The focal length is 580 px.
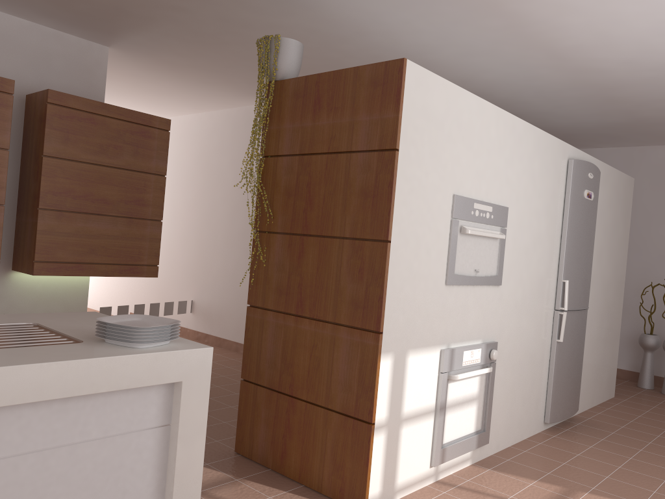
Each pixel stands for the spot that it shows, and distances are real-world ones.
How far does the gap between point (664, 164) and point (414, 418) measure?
15.7ft

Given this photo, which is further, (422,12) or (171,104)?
(171,104)

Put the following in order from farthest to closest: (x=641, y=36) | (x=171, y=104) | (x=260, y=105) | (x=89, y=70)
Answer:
(x=171, y=104), (x=89, y=70), (x=641, y=36), (x=260, y=105)

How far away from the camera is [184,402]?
5.95 ft

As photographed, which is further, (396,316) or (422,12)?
(422,12)

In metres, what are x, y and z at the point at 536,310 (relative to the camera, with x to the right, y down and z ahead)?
(1.34, 0.40, 3.78)

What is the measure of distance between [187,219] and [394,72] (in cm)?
442

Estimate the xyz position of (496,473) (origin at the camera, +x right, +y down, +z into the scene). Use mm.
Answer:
(892, 1220, 3131)

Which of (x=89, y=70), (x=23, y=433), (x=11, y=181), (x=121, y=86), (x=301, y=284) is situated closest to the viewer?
(x=23, y=433)

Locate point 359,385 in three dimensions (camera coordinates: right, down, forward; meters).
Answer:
(0.12, 0.61, 2.57)

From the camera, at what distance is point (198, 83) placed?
16.9ft

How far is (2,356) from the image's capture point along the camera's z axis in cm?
151

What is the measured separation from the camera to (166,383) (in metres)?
1.80

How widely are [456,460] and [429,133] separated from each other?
175 cm

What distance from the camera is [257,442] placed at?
9.82ft

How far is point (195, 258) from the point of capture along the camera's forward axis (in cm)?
635

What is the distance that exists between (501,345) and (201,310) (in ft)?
12.2

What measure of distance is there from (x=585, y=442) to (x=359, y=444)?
2.05 metres

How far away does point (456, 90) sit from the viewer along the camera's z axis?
9.29 ft

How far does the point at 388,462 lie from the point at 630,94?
3.43m

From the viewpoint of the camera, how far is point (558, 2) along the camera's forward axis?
2.95 meters

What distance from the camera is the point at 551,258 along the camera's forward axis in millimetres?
3896

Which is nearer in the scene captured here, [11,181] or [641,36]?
[641,36]
